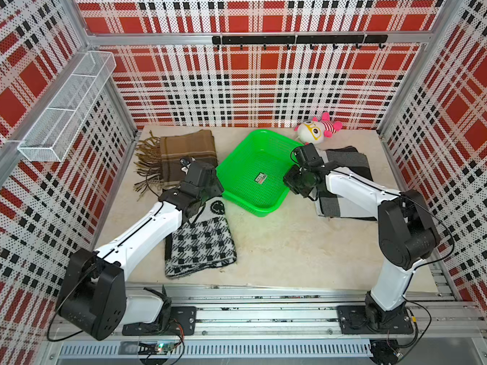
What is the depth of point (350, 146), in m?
1.152
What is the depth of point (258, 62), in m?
1.022
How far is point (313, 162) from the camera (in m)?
0.754
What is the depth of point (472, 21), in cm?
78.1
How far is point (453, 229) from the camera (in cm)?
85.9
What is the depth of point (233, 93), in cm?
113.9
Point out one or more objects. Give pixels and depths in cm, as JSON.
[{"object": "black hook rail", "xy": [264, 40], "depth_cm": 89.4}, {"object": "white wire mesh shelf", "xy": [48, 139], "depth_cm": 69.5}]
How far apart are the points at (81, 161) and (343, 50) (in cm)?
101.7
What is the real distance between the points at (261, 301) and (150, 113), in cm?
90.6
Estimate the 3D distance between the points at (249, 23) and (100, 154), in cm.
73.8
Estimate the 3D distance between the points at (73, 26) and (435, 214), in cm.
138.6
